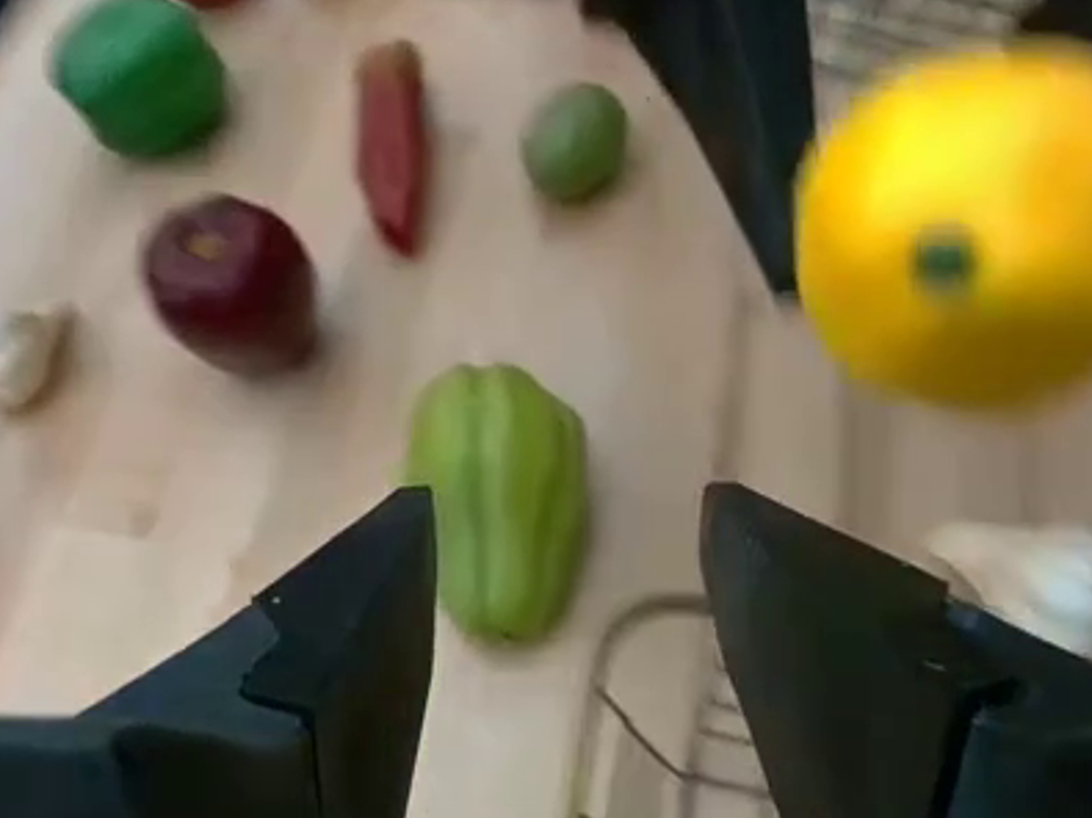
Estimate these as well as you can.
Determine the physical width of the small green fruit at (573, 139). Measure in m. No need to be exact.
0.05
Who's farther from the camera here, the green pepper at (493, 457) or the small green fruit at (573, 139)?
small green fruit
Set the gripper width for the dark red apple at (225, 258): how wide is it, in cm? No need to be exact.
7
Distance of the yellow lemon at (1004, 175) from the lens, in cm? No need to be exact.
10
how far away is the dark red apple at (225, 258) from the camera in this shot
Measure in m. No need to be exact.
0.37
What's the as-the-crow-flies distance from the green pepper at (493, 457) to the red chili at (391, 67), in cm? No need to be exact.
25
